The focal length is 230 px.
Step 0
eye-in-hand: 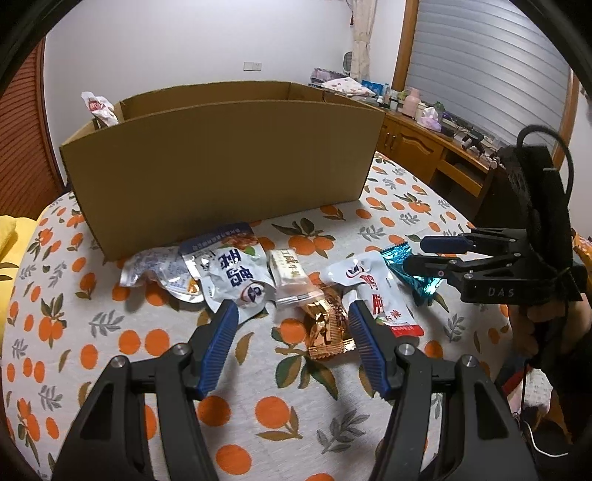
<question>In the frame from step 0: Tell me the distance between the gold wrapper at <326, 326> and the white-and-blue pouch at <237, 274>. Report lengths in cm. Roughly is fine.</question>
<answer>7 centimeters</answer>
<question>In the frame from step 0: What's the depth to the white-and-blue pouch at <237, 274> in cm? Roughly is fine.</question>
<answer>16 centimeters</answer>
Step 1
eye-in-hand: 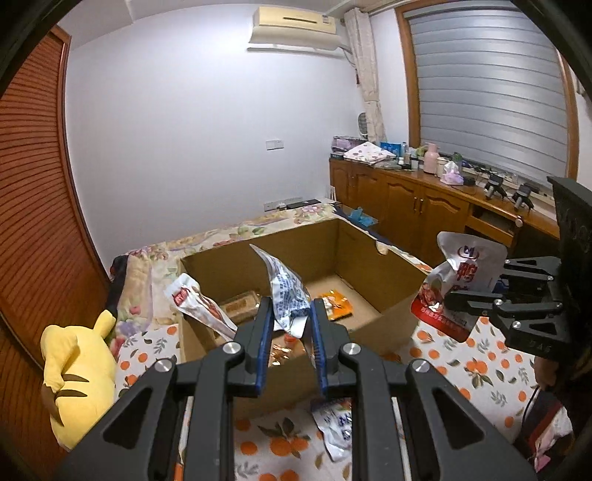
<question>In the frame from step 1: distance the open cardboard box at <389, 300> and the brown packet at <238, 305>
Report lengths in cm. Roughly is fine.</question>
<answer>25 centimeters</answer>
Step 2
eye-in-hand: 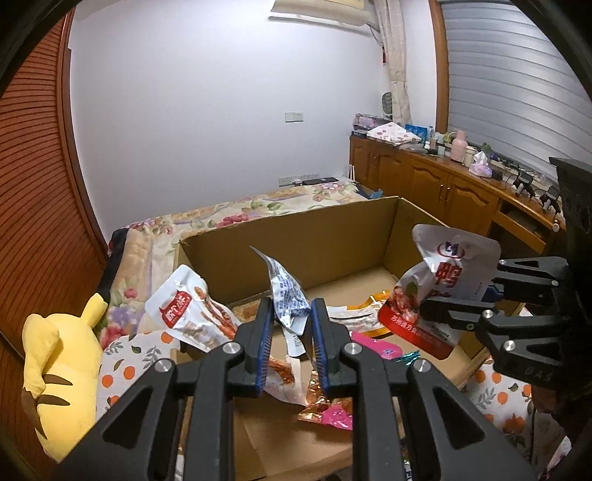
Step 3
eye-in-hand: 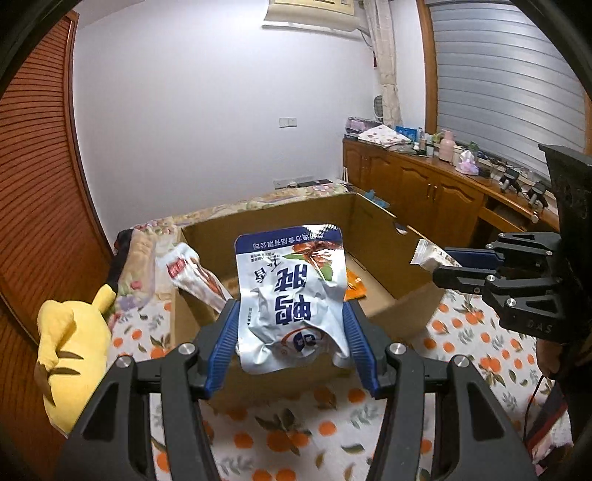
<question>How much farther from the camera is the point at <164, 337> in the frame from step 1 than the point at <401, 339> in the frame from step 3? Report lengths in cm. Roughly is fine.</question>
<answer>8 centimeters</answer>
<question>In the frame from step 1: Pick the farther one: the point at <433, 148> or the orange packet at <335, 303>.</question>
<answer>the point at <433, 148></answer>
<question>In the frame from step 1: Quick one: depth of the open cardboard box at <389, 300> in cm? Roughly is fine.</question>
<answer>34 centimeters</answer>
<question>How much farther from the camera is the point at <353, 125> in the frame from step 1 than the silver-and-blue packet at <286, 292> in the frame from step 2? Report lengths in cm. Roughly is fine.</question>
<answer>207 centimeters</answer>
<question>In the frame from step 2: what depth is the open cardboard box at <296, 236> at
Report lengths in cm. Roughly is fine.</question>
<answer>28 centimeters</answer>
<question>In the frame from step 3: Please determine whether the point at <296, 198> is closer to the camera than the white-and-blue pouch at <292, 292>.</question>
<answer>no</answer>
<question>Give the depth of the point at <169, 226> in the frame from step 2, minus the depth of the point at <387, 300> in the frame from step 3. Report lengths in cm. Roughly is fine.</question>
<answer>68 centimeters</answer>
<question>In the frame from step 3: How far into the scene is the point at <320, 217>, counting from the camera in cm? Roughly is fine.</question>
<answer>39 centimeters</answer>
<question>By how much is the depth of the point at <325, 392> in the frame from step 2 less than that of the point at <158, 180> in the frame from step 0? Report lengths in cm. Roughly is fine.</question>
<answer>8 centimeters</answer>
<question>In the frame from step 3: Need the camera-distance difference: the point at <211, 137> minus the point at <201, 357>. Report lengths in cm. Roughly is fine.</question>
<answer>161 centimeters</answer>
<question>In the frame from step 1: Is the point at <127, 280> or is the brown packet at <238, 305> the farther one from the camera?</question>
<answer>the point at <127, 280></answer>
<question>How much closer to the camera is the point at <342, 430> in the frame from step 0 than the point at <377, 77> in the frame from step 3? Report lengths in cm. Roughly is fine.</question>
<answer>168 centimeters</answer>
